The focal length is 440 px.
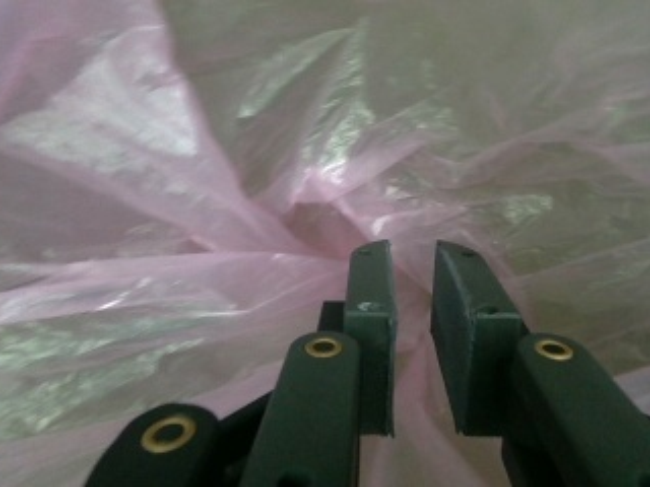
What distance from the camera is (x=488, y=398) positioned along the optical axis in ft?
0.242

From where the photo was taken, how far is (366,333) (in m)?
0.075

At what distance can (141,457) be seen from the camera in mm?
53

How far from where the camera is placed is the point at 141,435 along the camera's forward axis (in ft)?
0.187

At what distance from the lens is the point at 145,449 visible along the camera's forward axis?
5.4 centimetres

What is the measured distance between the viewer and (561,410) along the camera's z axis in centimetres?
5.3

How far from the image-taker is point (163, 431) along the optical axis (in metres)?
0.058
